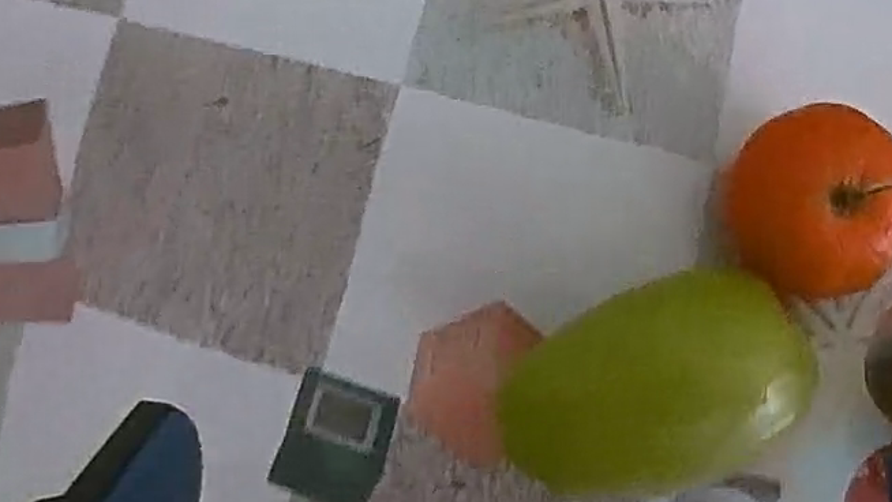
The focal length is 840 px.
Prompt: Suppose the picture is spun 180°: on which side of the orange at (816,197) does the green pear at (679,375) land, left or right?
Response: Right.

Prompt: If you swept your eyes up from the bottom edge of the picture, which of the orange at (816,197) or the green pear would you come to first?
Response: The green pear.

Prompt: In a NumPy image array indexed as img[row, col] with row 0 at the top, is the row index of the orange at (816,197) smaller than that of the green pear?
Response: Yes.

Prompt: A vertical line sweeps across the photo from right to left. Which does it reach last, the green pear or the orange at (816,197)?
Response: The green pear.

